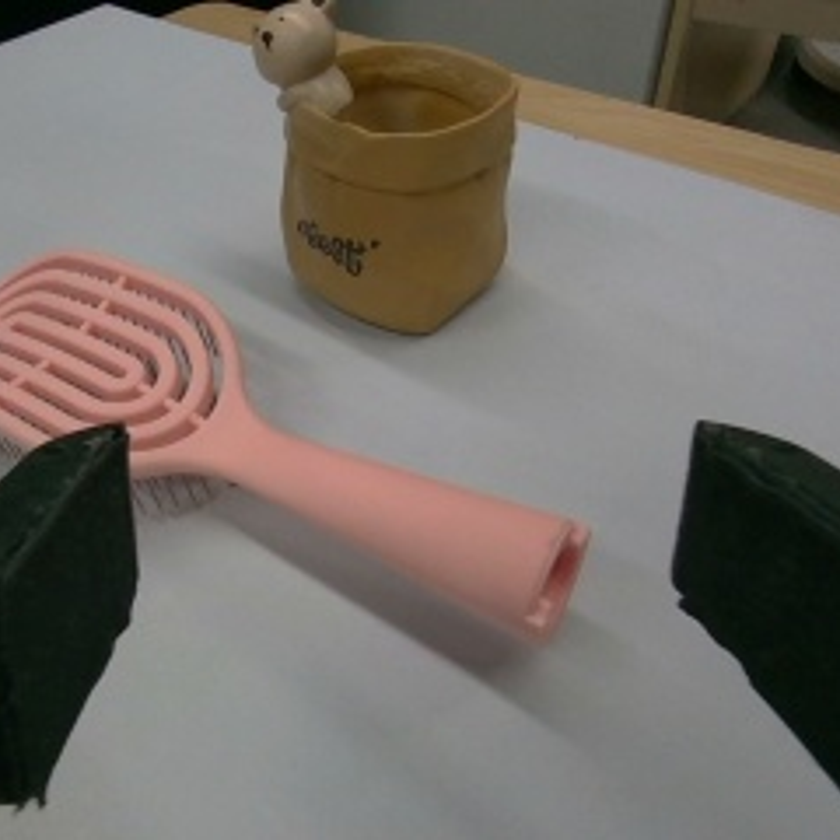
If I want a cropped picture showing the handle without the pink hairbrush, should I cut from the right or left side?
left
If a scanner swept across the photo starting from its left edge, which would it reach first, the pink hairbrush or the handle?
the pink hairbrush
